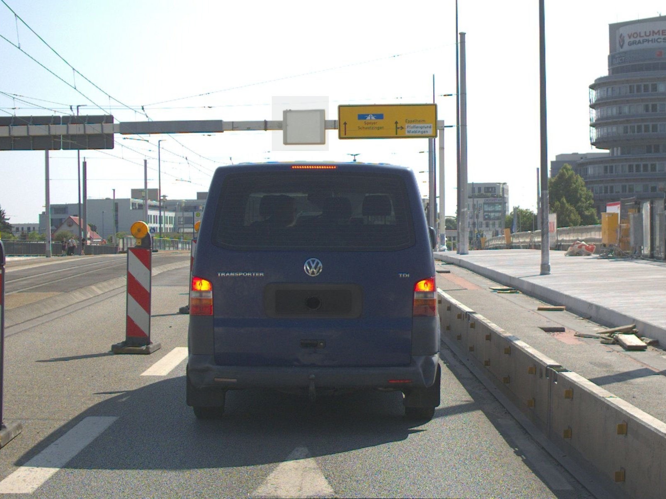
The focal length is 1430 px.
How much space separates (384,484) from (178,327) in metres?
11.8

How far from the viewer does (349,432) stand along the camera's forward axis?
10.5m

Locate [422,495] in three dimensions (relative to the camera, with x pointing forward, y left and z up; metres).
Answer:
(7.97, -0.50, -1.37)

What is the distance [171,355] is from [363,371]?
20.9 feet

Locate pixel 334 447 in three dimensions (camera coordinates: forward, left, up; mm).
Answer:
(9677, -8, -1334)

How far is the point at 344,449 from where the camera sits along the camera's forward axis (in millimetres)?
9609

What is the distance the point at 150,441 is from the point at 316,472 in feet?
5.62

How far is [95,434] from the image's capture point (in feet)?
33.7

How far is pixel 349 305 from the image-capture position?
10095 mm

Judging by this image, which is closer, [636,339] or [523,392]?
[523,392]

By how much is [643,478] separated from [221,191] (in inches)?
162

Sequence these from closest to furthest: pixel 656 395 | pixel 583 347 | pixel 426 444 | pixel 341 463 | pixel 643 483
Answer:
pixel 643 483 → pixel 341 463 → pixel 426 444 → pixel 656 395 → pixel 583 347

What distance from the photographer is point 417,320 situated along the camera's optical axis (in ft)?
32.9

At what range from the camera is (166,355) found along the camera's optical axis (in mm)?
16172

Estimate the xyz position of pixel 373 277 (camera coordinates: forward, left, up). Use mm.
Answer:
(9972, -280, -197)

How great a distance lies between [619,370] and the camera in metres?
15.0

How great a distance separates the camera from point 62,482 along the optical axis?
27.6 feet

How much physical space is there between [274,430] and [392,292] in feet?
4.62

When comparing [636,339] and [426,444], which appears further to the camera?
[636,339]

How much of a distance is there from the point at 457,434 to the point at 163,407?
8.61 feet

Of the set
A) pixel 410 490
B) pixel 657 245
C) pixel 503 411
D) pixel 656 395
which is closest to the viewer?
pixel 410 490

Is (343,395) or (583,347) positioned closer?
(343,395)

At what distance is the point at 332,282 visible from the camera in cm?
999
